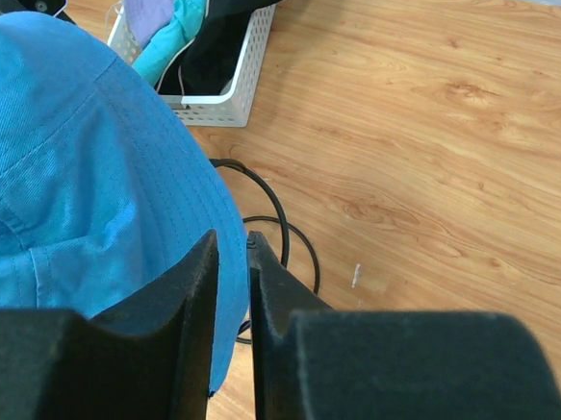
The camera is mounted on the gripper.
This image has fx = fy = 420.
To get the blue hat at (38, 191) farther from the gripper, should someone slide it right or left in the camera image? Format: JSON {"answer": "left"}
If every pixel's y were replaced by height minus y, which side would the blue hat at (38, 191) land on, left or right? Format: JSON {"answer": "left"}
